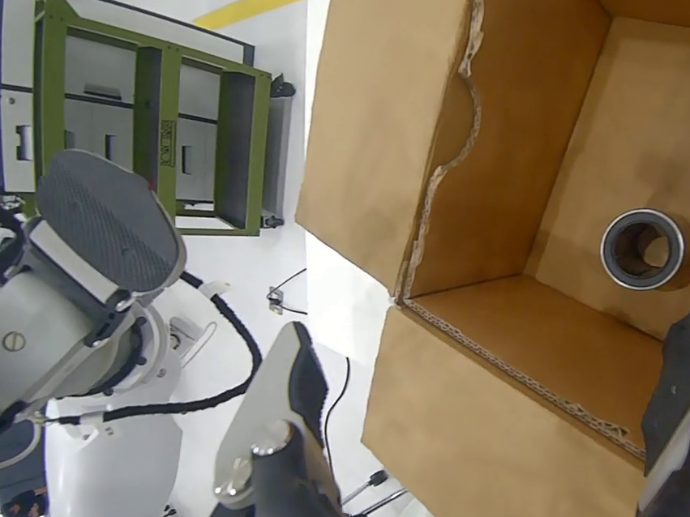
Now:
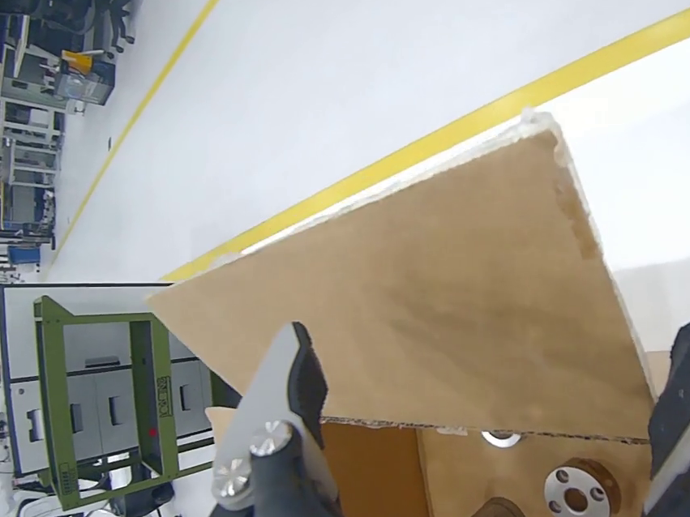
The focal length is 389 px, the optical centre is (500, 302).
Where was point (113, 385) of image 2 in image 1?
[112, 122]
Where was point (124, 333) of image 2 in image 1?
[130, 64]
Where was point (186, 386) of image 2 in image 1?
[189, 148]
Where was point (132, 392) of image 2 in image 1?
[131, 136]
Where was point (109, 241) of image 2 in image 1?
out of view
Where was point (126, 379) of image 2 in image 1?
[127, 120]
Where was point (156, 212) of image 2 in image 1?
out of view
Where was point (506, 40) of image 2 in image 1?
out of view
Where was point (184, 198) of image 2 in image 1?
out of view
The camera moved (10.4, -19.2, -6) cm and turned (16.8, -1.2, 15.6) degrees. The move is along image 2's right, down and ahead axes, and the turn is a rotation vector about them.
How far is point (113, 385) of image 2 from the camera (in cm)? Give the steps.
Same point in image 1: (112, 122)
Lens distortion: too large to triangulate
Depth ≈ 146.1 cm
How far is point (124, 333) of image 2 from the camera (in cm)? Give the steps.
Same point in image 1: (130, 64)
Lens distortion: too large to triangulate
Depth ≈ 144.8 cm
